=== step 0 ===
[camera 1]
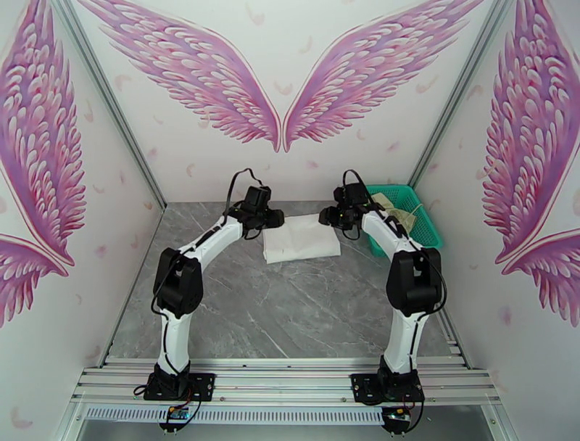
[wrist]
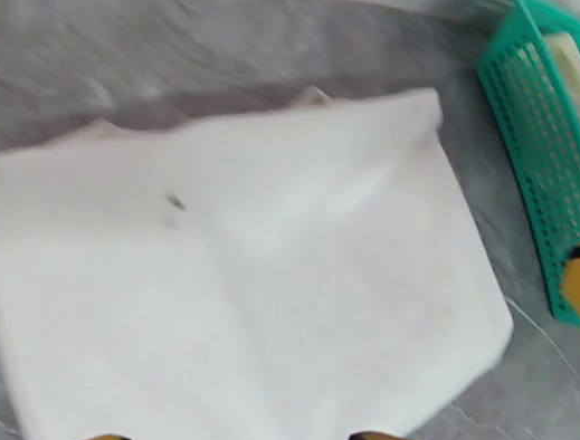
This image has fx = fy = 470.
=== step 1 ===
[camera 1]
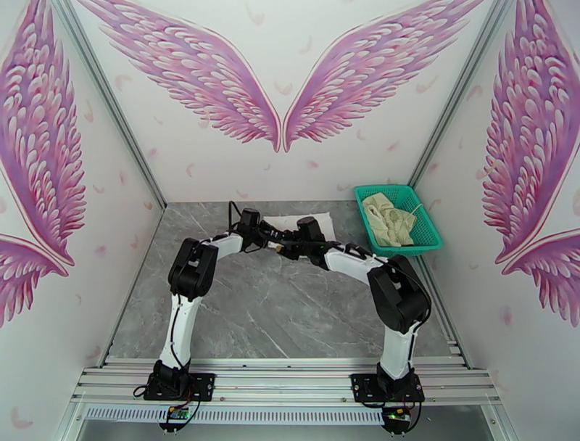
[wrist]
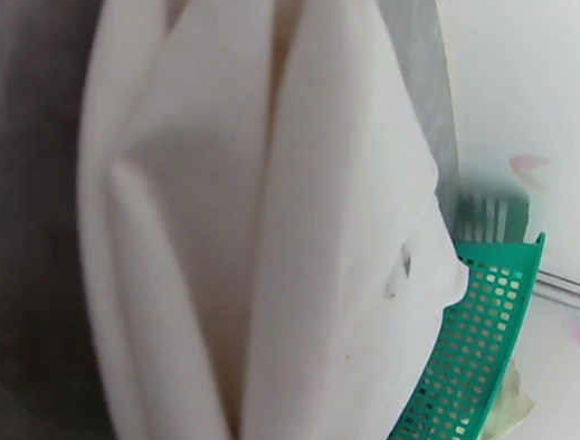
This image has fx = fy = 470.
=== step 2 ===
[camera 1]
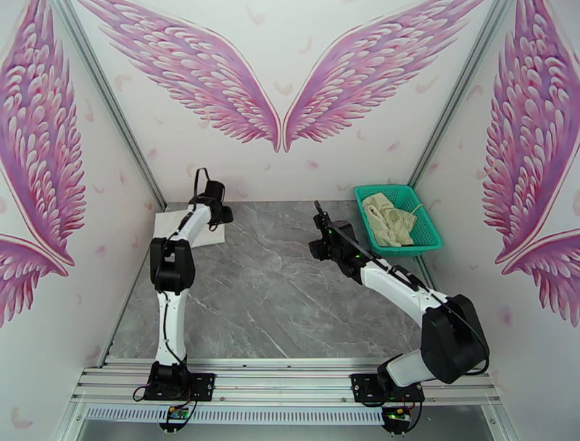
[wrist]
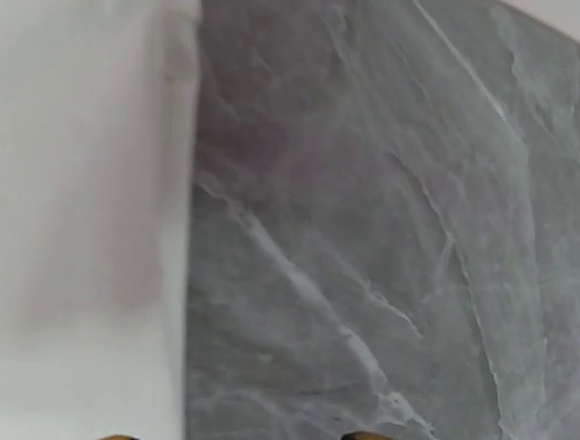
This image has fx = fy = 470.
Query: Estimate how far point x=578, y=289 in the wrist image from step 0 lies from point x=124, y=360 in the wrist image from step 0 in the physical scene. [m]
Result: 0.205
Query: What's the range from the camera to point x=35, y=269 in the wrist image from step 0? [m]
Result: 0.190
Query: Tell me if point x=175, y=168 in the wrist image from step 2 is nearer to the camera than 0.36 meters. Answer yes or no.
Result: yes
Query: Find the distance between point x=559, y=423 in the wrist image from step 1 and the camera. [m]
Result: 0.561
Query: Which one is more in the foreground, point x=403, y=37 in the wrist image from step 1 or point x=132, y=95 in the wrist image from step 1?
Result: point x=132, y=95 in the wrist image from step 1
